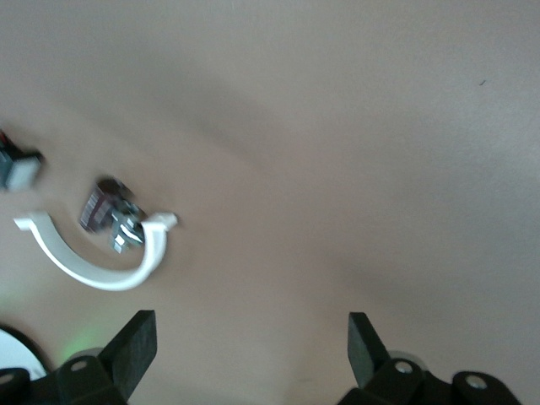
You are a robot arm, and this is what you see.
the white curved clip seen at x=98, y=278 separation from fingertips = 12.3 inches
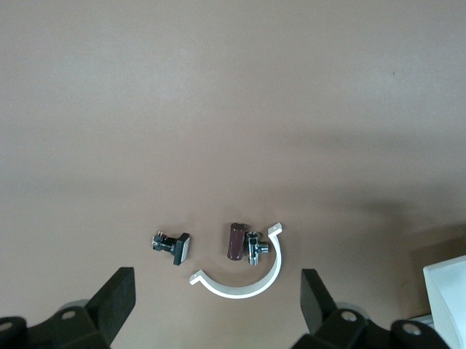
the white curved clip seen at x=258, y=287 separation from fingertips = 15.4 inches
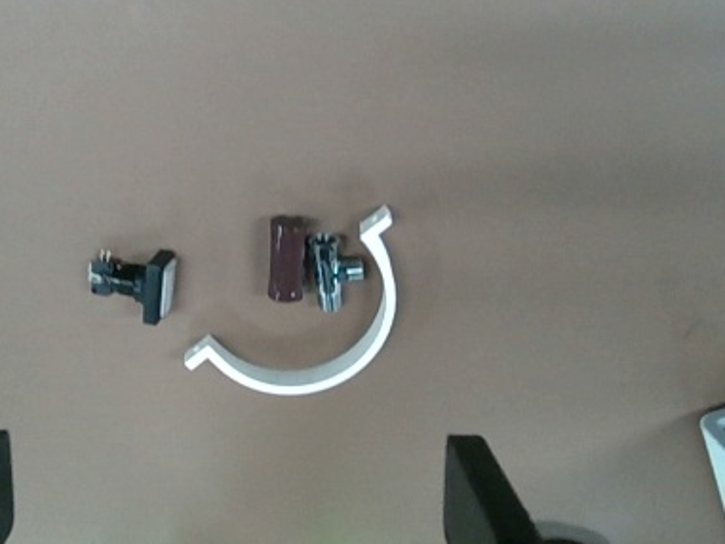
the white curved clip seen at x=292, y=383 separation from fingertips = 17.1 inches
